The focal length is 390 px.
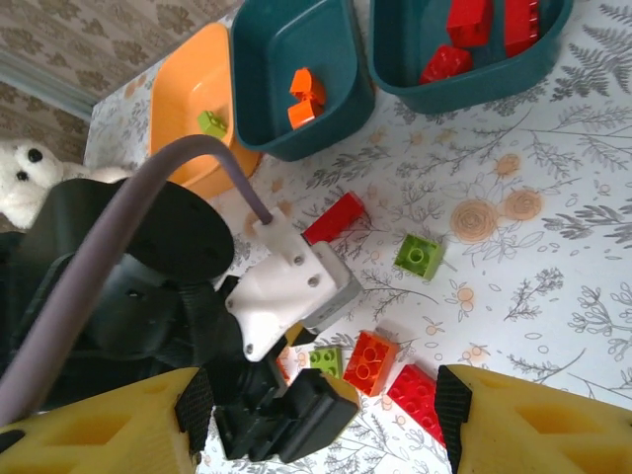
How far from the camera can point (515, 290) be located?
30.6 centimetres

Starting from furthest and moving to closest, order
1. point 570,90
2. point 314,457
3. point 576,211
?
point 314,457 > point 570,90 > point 576,211

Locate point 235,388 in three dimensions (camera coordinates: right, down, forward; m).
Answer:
(-0.048, 0.088, 0.223)

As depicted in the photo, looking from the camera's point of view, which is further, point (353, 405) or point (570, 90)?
point (570, 90)

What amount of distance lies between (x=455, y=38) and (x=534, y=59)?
0.11 metres

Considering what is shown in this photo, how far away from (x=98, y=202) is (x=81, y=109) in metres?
0.94

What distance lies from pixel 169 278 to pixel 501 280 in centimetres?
27.0

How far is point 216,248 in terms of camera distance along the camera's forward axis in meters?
0.16

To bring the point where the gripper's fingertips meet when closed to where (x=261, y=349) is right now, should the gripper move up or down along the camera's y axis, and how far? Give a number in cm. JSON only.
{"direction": "down", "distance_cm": 2.9}

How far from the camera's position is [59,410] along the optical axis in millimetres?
69

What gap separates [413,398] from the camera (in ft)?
1.02

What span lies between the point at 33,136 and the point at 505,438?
3.317ft

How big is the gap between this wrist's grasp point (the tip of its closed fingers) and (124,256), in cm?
8.1

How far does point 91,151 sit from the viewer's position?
0.81 m

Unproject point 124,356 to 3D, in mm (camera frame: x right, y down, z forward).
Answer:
(-81, 50, 159)

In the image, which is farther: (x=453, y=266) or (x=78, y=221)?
(x=453, y=266)

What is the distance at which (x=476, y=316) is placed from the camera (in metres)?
0.32

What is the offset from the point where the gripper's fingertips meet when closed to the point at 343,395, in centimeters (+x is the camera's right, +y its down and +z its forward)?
(1.4, 6.4, 14.8)

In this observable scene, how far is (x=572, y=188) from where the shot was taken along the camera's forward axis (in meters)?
0.30

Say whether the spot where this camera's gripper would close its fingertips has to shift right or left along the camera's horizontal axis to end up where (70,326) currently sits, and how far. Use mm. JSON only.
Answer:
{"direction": "left", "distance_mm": 48}

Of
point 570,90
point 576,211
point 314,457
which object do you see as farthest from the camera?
point 314,457

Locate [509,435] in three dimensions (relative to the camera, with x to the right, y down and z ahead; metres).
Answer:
(0.030, 0.032, 0.061)

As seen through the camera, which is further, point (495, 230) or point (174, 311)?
point (495, 230)

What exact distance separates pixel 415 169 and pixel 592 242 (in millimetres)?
162

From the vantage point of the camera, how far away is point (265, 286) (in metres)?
0.23

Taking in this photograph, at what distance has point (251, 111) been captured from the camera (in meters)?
0.47

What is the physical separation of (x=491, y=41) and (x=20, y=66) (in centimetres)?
90.0
